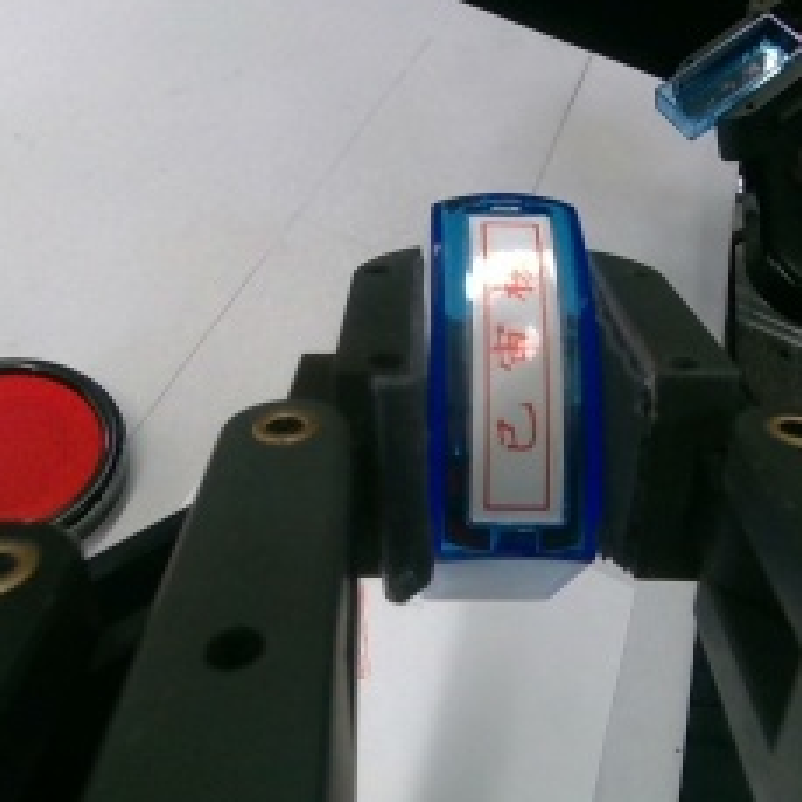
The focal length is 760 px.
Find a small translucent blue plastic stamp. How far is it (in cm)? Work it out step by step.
Pixel: (754, 50)
Edges: (671, 118), (784, 24)
Apparent size = sqrt((784 - 671)^2 + (118 - 24)^2) = 147 px
Real size ≈ 5.2 cm
Depth = focal length * real size / apparent size = 760 * 5.2 / 147 = 26.9 cm
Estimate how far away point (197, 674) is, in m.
0.052
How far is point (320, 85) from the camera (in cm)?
39.4
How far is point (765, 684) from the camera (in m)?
0.073
